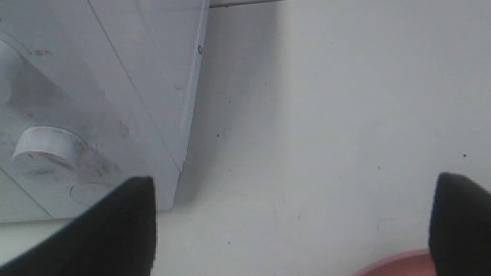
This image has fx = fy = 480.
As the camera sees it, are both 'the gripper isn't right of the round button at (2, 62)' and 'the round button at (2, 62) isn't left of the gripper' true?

No.

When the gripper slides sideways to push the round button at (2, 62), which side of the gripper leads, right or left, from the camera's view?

Left.

